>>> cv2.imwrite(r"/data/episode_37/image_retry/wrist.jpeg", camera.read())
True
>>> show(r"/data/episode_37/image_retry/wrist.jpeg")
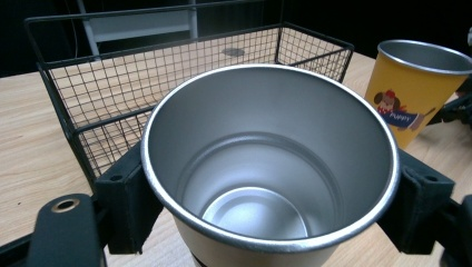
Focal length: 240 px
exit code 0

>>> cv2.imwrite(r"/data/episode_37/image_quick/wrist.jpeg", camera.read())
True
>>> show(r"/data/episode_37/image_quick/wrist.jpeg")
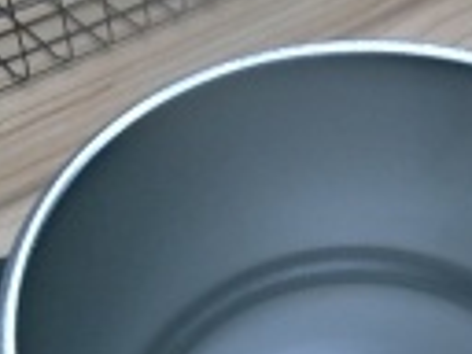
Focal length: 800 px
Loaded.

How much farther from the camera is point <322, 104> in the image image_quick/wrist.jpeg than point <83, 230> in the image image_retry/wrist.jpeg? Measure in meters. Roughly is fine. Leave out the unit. 0.06
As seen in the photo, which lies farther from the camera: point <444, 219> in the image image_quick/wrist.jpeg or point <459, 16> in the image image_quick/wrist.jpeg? point <459, 16> in the image image_quick/wrist.jpeg
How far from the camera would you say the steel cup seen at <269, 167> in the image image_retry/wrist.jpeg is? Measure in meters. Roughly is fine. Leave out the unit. 0.12
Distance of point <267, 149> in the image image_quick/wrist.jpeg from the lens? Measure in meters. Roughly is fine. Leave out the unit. 0.11
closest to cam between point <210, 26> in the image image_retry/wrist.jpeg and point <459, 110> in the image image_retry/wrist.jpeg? point <459, 110> in the image image_retry/wrist.jpeg
